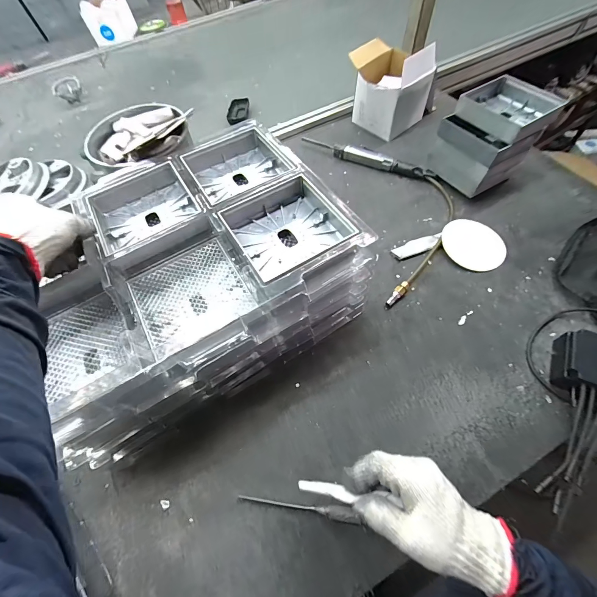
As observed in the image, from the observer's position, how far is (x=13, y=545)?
15.8cm

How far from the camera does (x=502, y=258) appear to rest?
1.834ft

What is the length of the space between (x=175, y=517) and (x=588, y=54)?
2.105 metres

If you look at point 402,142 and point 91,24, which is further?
point 91,24

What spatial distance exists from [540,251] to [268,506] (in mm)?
653

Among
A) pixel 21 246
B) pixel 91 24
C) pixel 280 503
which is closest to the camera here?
pixel 21 246

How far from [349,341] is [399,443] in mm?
165

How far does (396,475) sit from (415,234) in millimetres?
458

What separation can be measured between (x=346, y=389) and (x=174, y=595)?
1.075 ft

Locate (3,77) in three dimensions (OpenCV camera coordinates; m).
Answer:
(-1.073, -0.804, 1.074)

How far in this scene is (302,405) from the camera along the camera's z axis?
450 mm

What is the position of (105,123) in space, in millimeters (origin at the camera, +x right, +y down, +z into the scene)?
(-367, -333, 561)

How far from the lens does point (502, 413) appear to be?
426mm

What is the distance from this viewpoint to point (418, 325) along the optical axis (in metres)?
0.500

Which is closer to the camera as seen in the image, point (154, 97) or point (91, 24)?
point (154, 97)

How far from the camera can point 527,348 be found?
1.531 ft

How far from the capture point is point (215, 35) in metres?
1.158

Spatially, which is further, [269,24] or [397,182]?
[269,24]

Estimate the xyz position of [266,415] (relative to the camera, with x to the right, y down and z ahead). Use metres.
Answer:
(-0.048, 0.178, 0.447)

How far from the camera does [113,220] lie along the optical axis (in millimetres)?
450

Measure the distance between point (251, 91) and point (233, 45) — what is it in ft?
1.252

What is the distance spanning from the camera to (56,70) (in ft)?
3.556

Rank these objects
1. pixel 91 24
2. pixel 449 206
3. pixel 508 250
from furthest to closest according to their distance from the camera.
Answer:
pixel 91 24
pixel 449 206
pixel 508 250
